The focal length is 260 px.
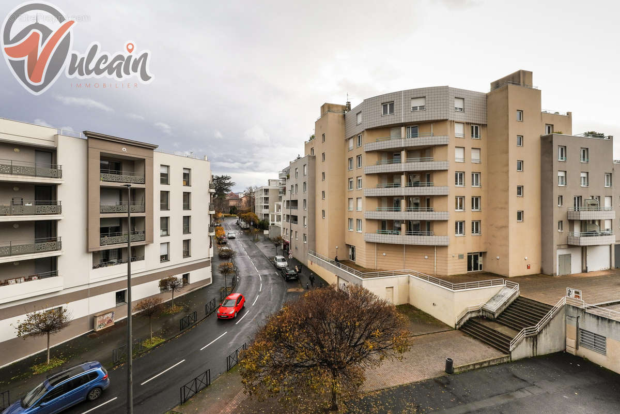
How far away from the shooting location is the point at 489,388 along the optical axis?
1386cm

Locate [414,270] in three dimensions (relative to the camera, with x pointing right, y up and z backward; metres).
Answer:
(11.28, -6.88, -27.75)

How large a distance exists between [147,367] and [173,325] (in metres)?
6.04

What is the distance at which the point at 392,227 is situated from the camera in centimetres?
2984

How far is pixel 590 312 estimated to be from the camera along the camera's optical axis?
54.7ft

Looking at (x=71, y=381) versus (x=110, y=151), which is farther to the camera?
(x=110, y=151)

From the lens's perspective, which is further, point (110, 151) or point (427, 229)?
point (427, 229)

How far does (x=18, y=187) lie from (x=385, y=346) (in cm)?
2741

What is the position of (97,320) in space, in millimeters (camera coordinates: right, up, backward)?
(-17654, -9440, -21422)

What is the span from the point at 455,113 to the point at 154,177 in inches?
1272

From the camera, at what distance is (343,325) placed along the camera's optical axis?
11891mm

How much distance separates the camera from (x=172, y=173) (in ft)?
94.3

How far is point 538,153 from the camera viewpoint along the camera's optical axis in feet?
87.8

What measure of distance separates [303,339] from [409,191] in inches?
835

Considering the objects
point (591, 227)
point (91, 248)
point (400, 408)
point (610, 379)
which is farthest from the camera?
point (591, 227)

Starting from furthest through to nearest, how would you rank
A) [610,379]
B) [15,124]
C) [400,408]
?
1. [15,124]
2. [610,379]
3. [400,408]

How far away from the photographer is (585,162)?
90.8ft

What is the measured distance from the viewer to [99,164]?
76.1 ft

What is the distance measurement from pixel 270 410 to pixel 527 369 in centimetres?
1545

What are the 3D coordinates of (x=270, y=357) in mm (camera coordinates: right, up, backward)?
(-1623, -6247, -10711)

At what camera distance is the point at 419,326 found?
21.0m

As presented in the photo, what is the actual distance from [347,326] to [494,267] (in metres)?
23.4

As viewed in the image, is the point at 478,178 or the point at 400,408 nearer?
the point at 400,408
